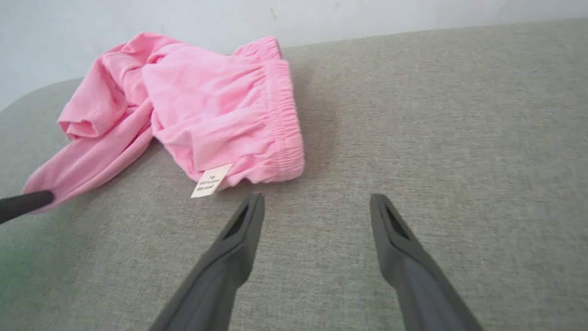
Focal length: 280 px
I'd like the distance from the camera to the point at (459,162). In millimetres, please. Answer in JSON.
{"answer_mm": 172}

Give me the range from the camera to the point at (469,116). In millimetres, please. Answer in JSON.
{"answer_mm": 194}

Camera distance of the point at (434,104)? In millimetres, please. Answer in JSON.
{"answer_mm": 211}

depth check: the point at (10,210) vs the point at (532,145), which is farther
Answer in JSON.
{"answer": "point at (10,210)"}

